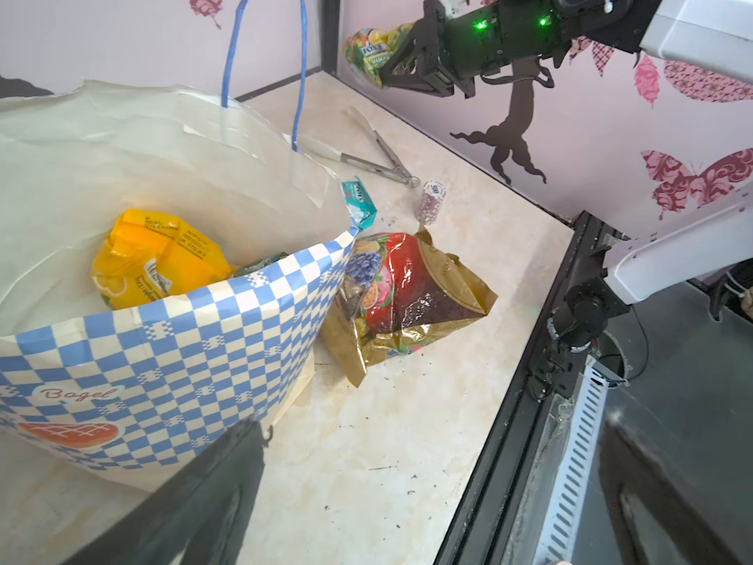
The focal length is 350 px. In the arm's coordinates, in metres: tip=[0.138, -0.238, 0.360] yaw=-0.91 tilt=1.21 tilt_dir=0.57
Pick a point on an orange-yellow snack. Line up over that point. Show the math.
Orange-yellow snack: at (155, 261)
Spot straight below the gripper: (347, 541)
Error right in the picture ≈ -0.237 m
Error up in the picture ≈ 0.208 m
Picture right, in the arm's axes = (cos(yaw), sin(yaw)) = (cos(-0.91), sin(-0.91)) = (0.614, -0.790)
Picture up, in the arm's axes = (-sin(yaw), cos(yaw)) = (0.790, 0.614)
Move = error right × picture right + error up × picture up = -0.237 × (0.614, -0.790) + 0.208 × (0.790, 0.614) = (0.019, 0.315) m
Target = tip + move = (0.138, -0.238) + (0.019, 0.315) = (0.157, 0.077) m
Length of the move = √(0.019² + 0.315²) = 0.316 m
Lined up before moving (within 0.02 m)? 0.316 ≥ 0.02, so no
